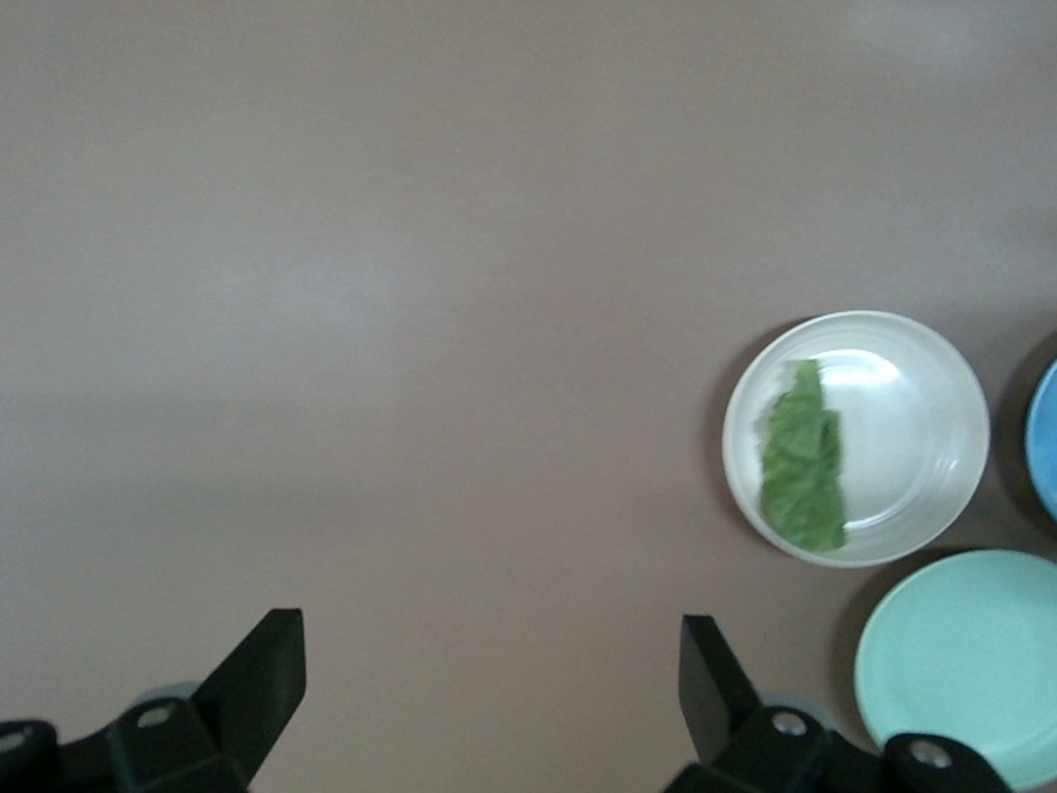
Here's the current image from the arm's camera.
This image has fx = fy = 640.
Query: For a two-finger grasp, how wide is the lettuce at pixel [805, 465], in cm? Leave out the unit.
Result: 5.7
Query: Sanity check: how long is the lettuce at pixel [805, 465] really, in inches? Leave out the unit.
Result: 5.6
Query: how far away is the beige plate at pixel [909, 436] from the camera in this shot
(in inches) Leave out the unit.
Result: 19.6
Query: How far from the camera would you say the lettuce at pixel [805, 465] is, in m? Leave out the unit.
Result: 0.491
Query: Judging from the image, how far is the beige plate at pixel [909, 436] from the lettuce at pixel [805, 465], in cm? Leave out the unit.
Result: 8.8
